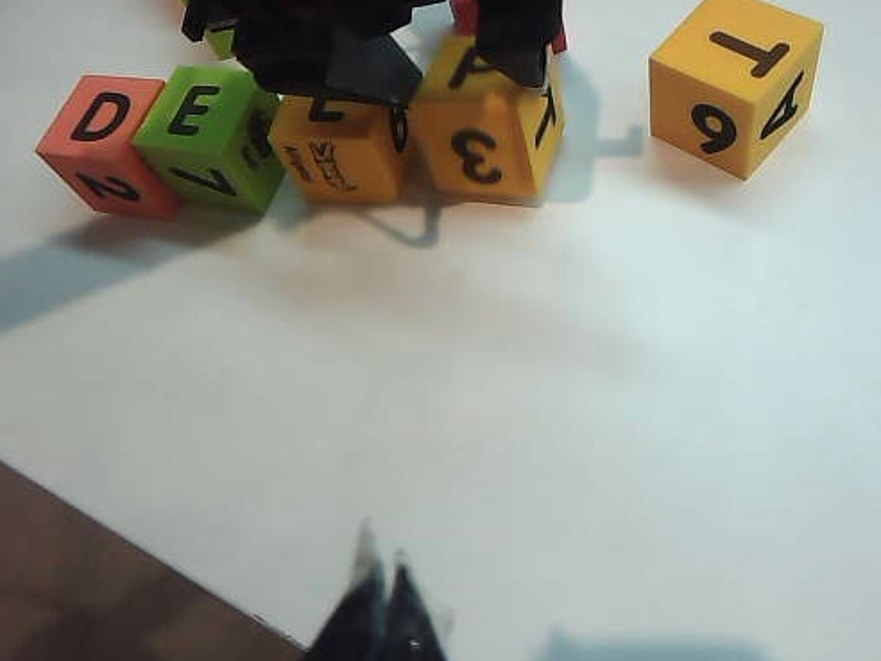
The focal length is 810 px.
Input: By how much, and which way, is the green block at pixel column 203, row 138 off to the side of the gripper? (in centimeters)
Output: left: 11.6
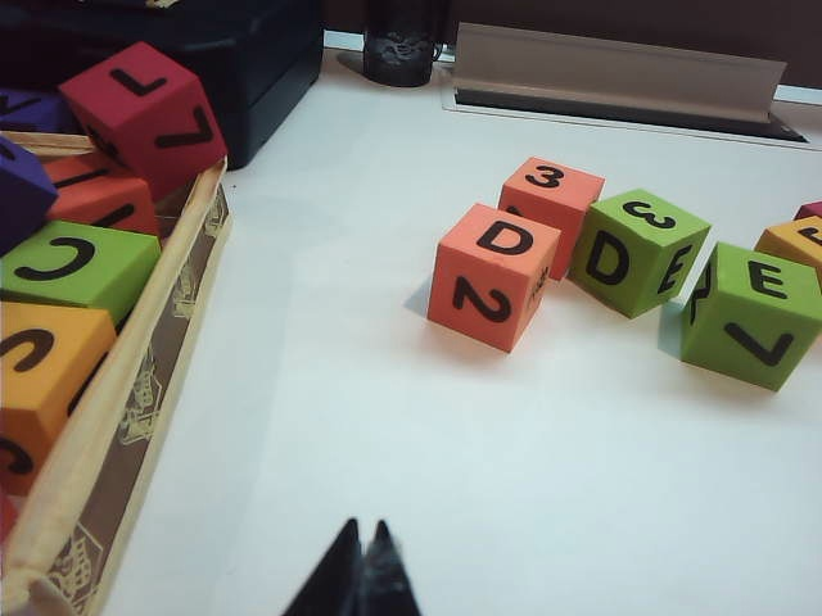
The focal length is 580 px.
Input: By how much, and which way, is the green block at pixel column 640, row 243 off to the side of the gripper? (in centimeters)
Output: right: 12.6
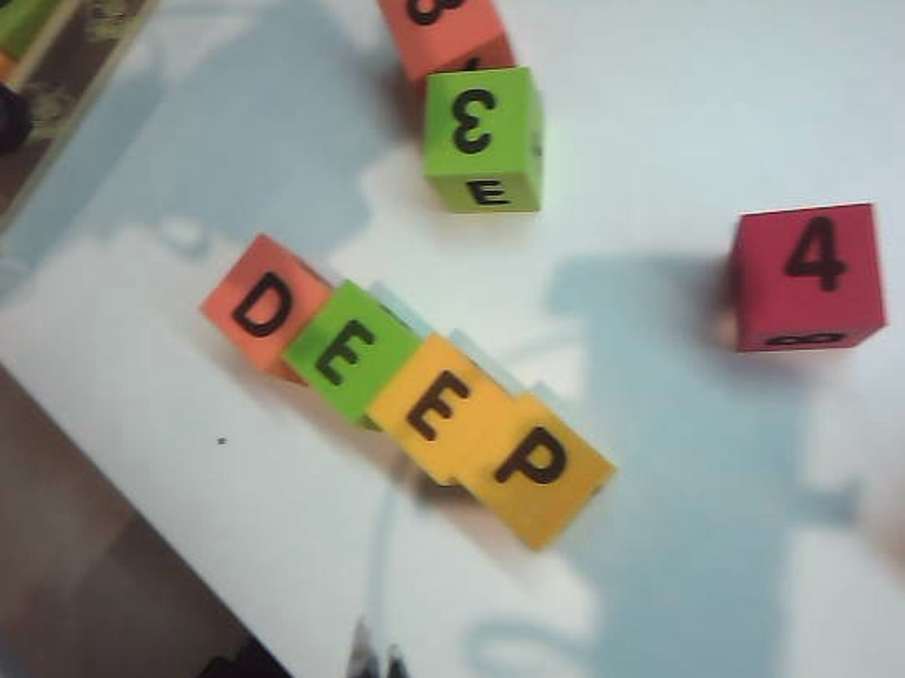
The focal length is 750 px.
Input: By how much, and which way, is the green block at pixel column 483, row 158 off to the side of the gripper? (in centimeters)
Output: right: 1.8
